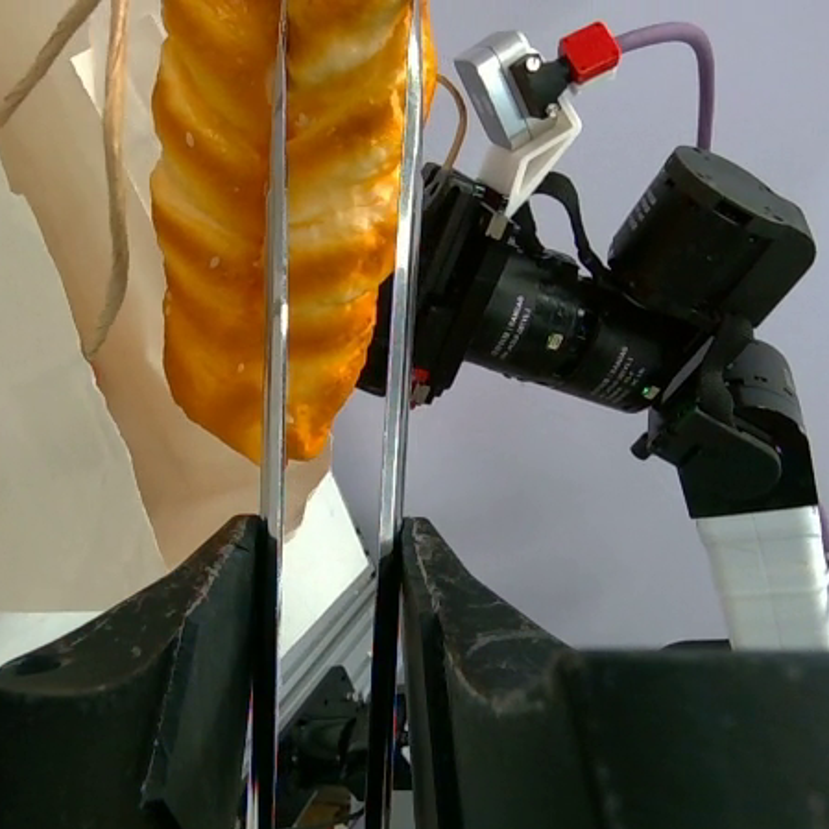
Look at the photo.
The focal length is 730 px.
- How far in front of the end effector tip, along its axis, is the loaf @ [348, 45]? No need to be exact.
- about 4 centimetres
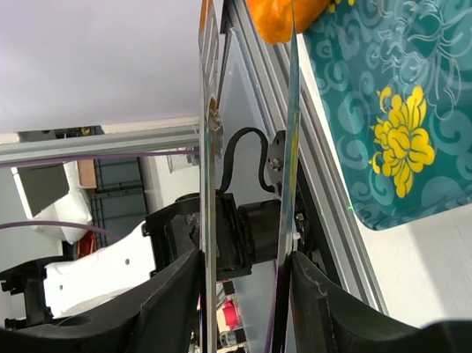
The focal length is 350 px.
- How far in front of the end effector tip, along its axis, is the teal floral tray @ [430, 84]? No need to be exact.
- about 8 centimetres
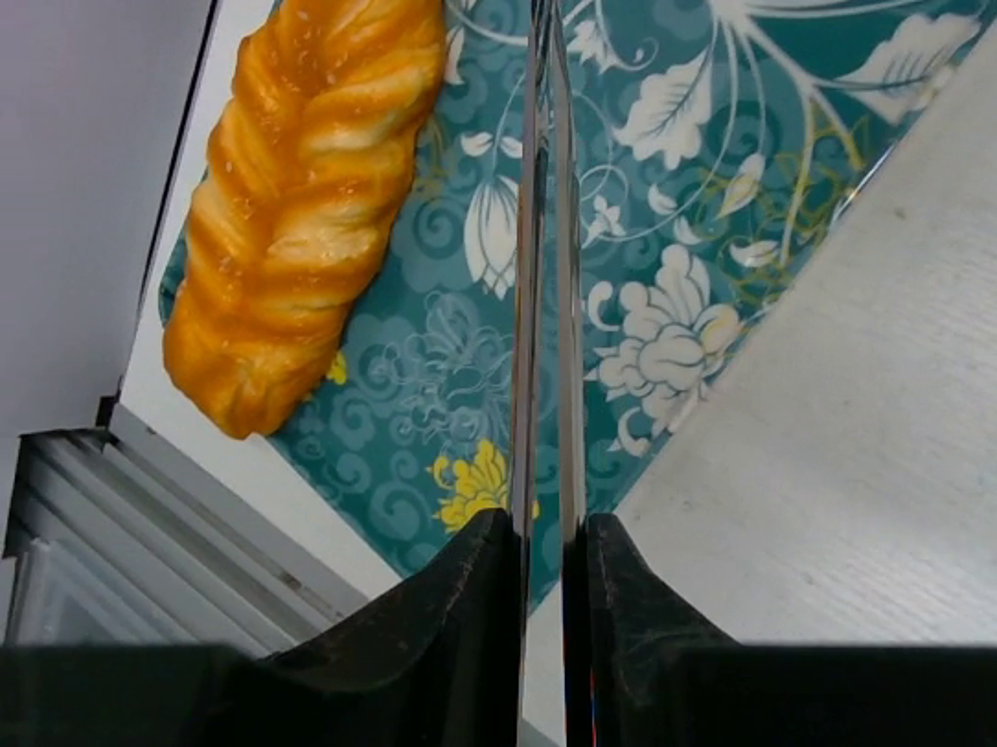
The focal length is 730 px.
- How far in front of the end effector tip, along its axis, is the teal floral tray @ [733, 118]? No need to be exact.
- about 18 centimetres
